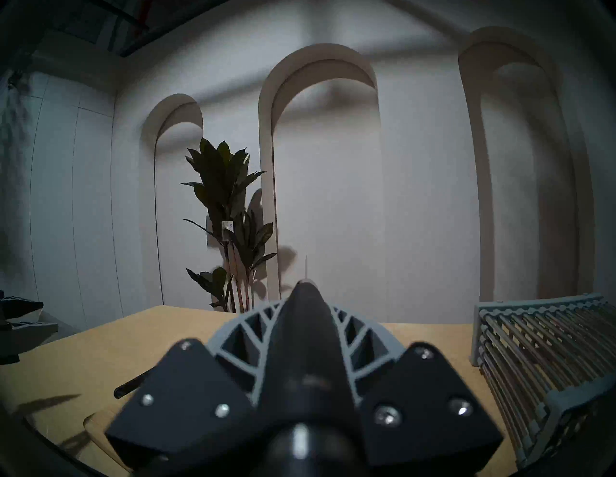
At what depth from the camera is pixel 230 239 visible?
4.874 feet

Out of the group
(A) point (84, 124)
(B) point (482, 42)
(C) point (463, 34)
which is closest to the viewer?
(C) point (463, 34)

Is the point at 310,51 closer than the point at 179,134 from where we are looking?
Yes

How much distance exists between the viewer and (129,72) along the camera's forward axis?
2038 millimetres

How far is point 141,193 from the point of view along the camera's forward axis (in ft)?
6.692

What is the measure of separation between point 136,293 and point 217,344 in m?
2.625

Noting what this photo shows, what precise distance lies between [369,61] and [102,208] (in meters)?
2.671

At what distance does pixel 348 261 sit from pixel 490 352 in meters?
1.361

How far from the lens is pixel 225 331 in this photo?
8.7 cm

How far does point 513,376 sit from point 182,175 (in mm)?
2381

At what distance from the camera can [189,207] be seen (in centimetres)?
201.9

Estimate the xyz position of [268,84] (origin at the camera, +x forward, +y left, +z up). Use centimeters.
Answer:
(158.9, 26.0, 111.4)

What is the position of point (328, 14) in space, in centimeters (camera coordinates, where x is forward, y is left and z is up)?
(137.5, -16.4, 156.6)

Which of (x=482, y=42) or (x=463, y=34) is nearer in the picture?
(x=463, y=34)

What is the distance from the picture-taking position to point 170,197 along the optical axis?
2102mm

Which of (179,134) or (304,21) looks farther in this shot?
(179,134)

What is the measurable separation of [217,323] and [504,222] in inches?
64.79

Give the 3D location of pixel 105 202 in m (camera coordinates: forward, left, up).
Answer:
(2.107, 2.019, 0.376)

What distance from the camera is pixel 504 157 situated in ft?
4.148

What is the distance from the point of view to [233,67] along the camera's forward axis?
162.0cm

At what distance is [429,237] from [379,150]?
653 mm

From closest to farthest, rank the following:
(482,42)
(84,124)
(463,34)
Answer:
(463,34) → (482,42) → (84,124)

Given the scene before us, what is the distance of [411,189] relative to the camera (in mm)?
1293
